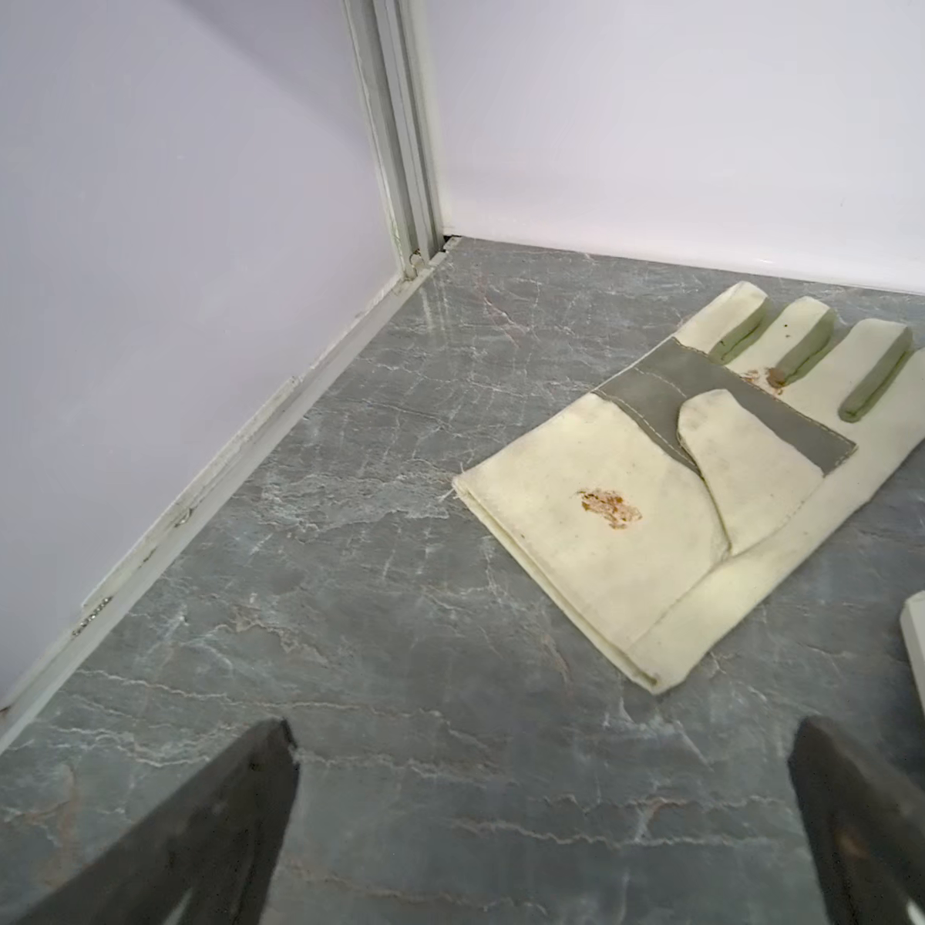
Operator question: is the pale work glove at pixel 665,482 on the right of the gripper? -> yes
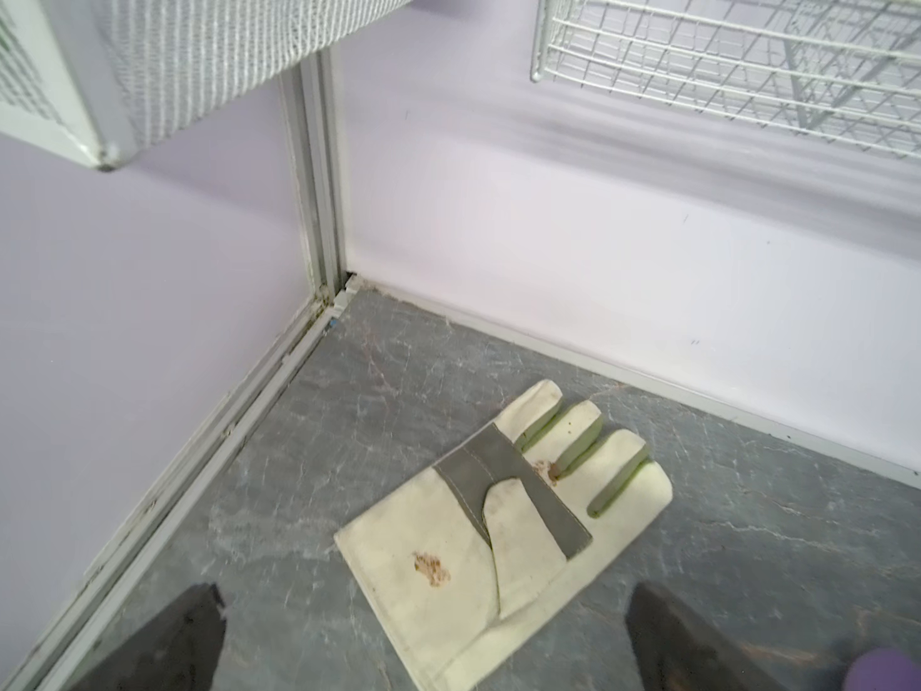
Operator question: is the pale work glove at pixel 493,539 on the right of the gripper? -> yes
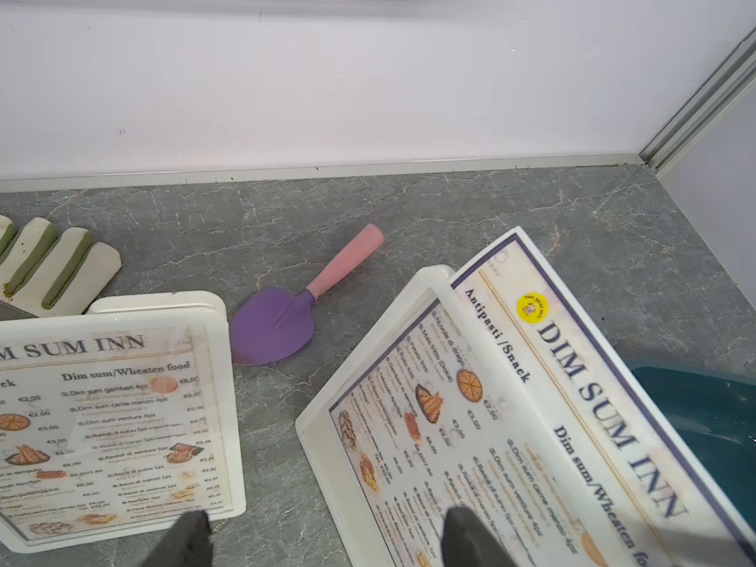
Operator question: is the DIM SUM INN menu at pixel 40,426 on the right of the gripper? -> no
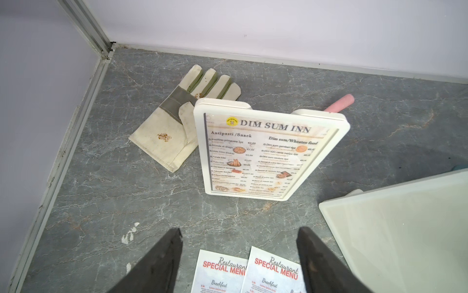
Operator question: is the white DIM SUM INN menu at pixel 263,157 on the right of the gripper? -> yes
